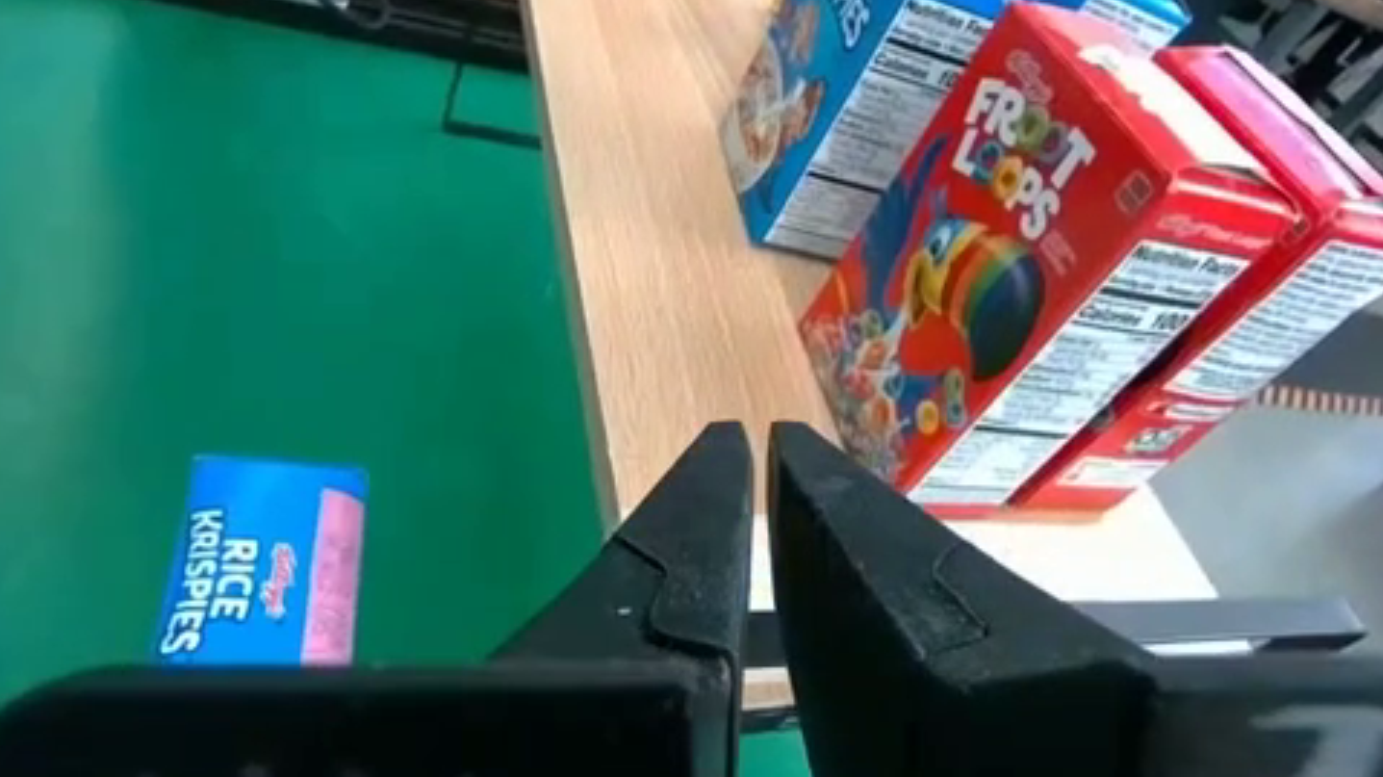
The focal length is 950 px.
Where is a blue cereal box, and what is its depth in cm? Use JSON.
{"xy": [261, 602], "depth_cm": 20.1}
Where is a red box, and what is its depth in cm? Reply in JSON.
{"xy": [1081, 212], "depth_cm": 20.3}
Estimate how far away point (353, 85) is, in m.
0.55
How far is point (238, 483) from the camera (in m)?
0.22
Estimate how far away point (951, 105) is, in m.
0.25
